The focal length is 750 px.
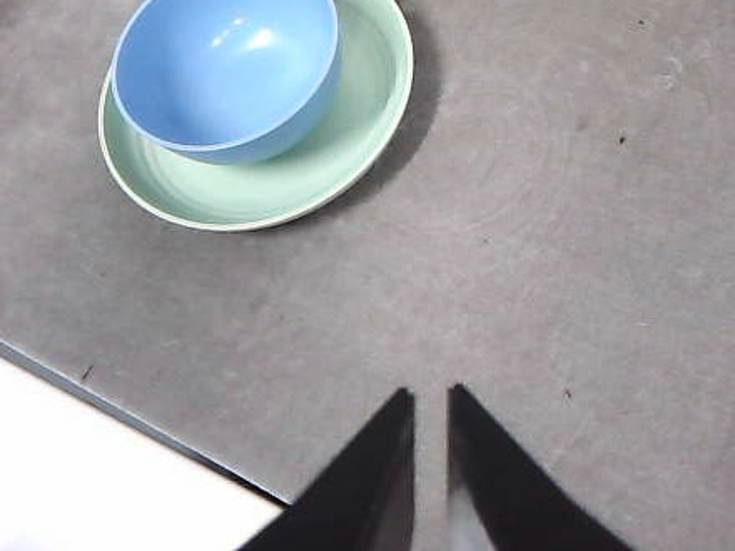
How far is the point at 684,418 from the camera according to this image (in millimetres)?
356

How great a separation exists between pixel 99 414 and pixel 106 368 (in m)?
0.026

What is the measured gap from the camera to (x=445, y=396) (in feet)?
1.276

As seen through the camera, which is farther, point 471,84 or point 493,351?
point 471,84

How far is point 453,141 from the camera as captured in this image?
0.439 m

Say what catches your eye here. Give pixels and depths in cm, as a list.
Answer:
- green plate (368, 82): 45.8 cm
- blue bowl (226, 54): 47.8 cm

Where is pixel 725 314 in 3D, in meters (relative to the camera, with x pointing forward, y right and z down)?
(0.368, 0.179, 0.020)

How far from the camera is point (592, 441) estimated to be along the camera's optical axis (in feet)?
1.192

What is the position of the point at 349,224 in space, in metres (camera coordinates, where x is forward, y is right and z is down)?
(0.437, -0.010, -0.030)

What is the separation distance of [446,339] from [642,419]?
0.105 meters

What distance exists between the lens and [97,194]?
49.1cm

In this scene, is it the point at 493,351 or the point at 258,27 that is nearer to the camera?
the point at 493,351

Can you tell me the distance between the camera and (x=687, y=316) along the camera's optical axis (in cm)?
37.2

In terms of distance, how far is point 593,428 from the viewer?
1.199ft

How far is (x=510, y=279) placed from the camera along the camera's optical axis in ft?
1.316

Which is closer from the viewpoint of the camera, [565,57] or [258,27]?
[565,57]

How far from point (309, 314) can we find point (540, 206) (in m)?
0.142

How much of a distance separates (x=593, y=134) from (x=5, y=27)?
1.415 ft
